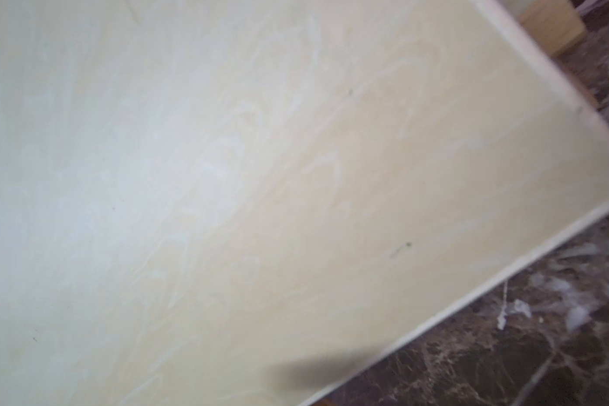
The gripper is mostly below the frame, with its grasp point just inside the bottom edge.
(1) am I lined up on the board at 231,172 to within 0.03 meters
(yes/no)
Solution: No
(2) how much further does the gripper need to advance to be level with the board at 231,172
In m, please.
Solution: It's 0.035 meters.
